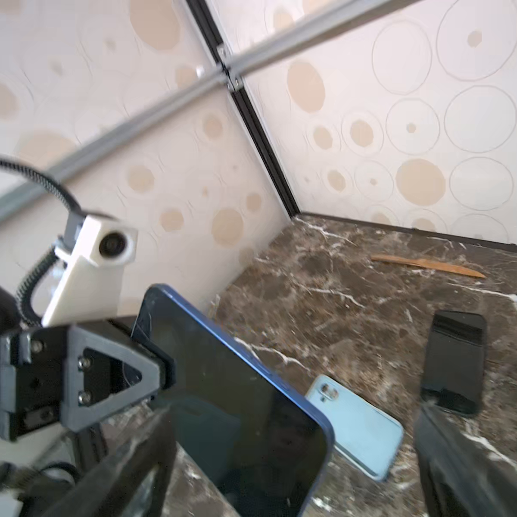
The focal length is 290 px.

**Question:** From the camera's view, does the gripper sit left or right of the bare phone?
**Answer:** Left.

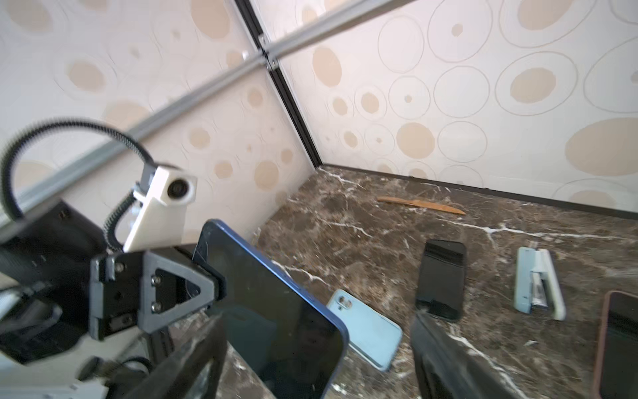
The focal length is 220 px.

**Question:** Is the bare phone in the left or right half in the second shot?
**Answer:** Right.

